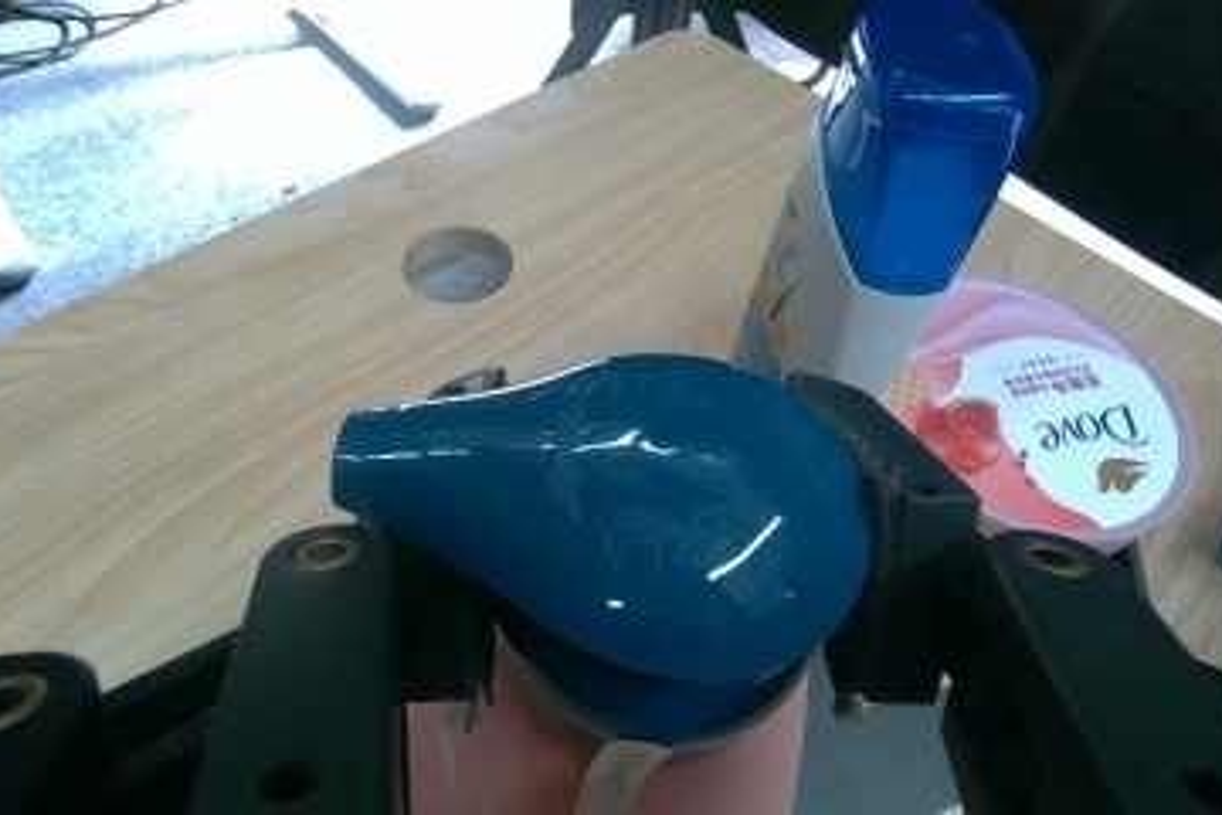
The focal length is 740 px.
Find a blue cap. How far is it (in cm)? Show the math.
Position in the image: (874, 188)
Edge pixels: (830, 111), (1002, 173)
Size in the image = √((1002 - 830)² + (173 - 111)²) = 183 px
True size ≈ 3.6 cm
Depth = focal length · true size / size in the image = 740 · 3.6 / 183 = 14.6 cm
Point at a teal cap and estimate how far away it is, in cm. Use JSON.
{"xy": [605, 511], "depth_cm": 7.2}
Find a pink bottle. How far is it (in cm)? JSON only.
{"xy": [605, 748], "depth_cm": 8.6}
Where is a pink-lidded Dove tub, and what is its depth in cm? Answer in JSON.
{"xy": [1047, 426], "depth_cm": 20.9}
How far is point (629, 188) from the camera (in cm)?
37.3
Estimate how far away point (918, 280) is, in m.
0.150
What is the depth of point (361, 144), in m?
1.358
